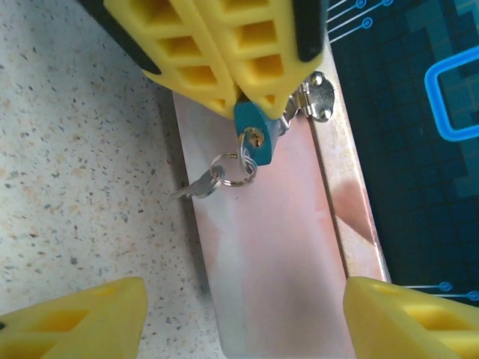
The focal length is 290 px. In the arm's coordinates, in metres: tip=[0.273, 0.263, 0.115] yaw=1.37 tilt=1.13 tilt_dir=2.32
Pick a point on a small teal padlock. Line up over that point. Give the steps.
Small teal padlock: at (253, 140)
Where the gripper would land: (92, 293)
Error right in the image ≈ -0.005 m (as if seen from straight overhead; perspective puts the point's pixel right of the landing spot)
Error up in the image ≈ 0.048 m
Image right, in the arm's axes = (cos(yaw), sin(yaw)) = (cos(1.37), sin(1.37)) = (0.199, 0.980)
Image up, in the arm's axes = (-sin(yaw), cos(yaw)) = (-0.980, 0.199)
Move = error right * image right + error up * image up = -0.005 * (0.199, 0.980) + 0.048 * (-0.980, 0.199) = (-0.048, 0.005) m
Target = tip + move = (0.273, 0.263) + (-0.048, 0.005) = (0.225, 0.268) m
Length of the move = sqrt((-0.048)^2 + 0.005^2) = 0.048 m
Lined up to begin with (within 0.02 m)? 0.048 >= 0.02, so no
